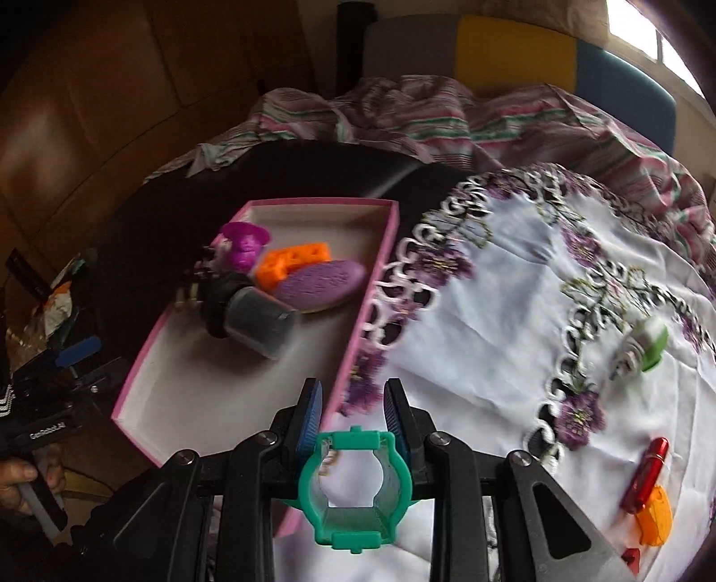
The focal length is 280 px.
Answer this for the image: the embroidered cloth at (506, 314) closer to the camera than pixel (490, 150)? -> yes
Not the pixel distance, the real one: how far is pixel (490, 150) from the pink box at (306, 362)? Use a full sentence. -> The segment joining pixel (490, 150) and the pink box at (306, 362) has a length of 55.6 cm.
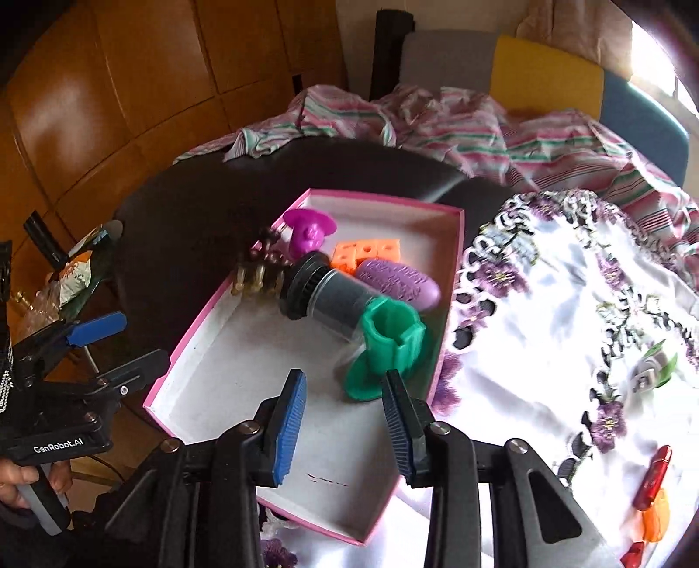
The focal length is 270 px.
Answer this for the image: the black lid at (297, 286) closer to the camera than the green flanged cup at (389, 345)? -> no
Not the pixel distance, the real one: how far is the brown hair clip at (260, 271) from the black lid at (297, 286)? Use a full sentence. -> The segment joining the brown hair clip at (260, 271) and the black lid at (297, 286) has a length of 3.7 cm.
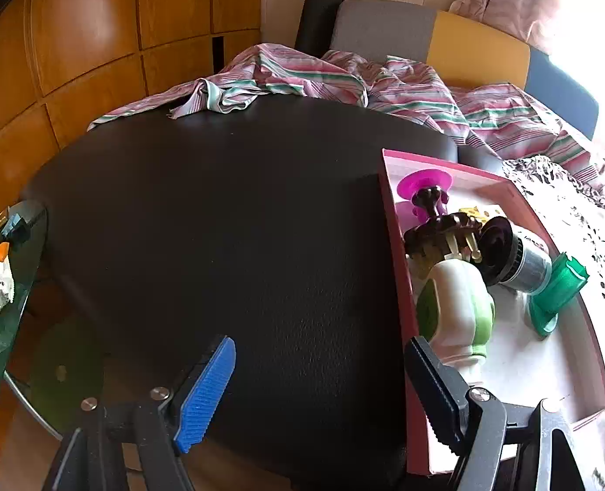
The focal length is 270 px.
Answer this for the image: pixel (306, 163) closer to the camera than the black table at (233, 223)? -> no
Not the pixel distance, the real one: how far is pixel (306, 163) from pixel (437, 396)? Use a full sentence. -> The segment joining pixel (306, 163) and pixel (437, 396) has a length of 29.3 cm.
